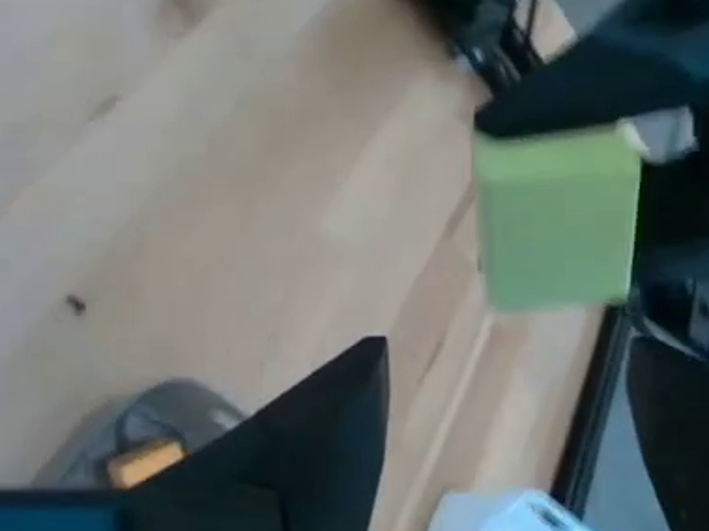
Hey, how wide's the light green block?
30 millimetres.
